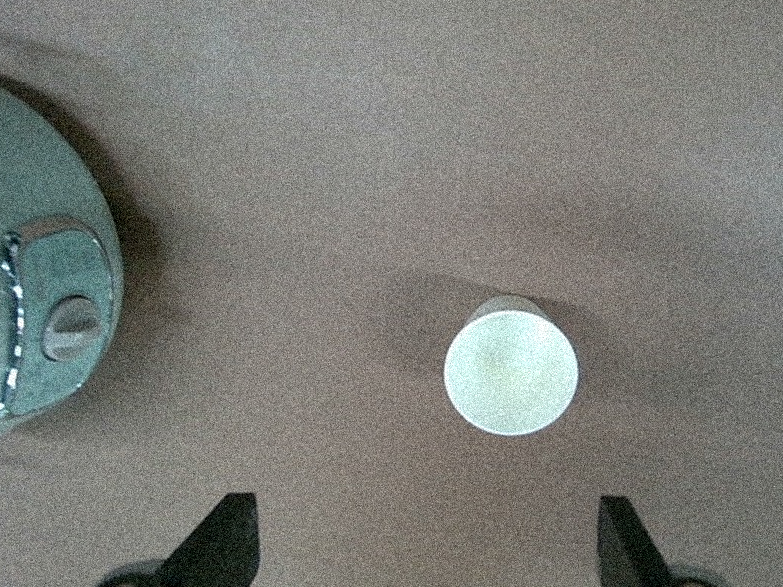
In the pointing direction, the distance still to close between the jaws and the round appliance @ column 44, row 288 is 15.8 cm.
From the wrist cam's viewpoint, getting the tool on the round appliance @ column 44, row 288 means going up.
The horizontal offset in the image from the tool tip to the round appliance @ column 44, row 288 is 22.2 cm left.
